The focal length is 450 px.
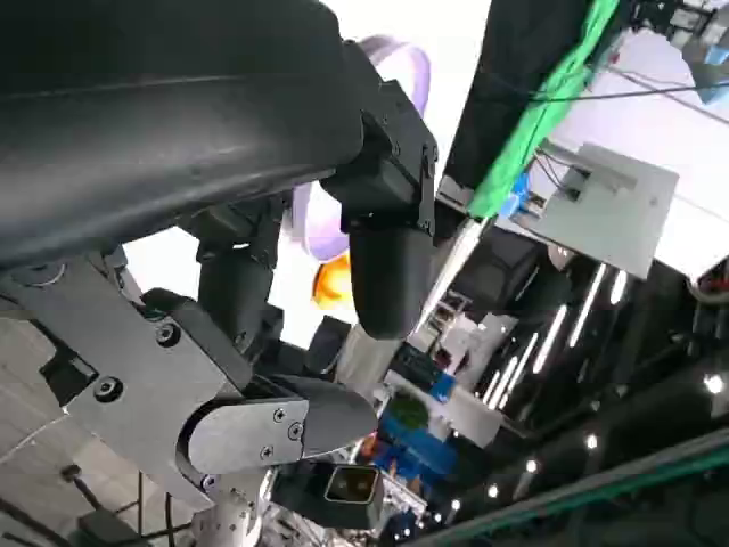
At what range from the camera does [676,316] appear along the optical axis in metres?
4.255

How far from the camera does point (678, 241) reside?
2.241 m

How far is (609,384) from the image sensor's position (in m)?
4.260

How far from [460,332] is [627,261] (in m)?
4.641

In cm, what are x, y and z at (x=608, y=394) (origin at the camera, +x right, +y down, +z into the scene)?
(226.6, 114.2, 423.6)

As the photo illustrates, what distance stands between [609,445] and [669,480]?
992 mm

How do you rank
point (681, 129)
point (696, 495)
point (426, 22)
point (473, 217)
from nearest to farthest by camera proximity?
point (426, 22) → point (473, 217) → point (681, 129) → point (696, 495)

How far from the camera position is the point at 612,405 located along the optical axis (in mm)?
4194

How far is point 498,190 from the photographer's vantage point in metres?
1.068

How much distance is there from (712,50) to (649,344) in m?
3.876

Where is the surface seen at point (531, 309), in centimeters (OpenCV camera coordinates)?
(85.3, 18.2, 237.9)

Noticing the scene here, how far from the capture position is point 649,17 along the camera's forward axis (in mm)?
1082

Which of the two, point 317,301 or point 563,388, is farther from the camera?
point 563,388

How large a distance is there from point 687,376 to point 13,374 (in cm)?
398.1

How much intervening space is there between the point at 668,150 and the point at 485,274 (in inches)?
38.77

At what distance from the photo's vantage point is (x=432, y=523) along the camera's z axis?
5.442 meters

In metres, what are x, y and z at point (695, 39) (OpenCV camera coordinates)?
(0.781, -0.570, 1.067)

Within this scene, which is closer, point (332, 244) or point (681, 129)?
point (332, 244)

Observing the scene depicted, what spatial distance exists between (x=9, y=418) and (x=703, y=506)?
10.911 ft

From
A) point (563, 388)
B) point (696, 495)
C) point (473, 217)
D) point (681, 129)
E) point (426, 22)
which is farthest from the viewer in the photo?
point (563, 388)

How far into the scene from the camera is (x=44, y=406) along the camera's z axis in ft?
4.039

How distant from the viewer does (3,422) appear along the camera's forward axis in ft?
3.727

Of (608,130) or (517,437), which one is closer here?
(608,130)
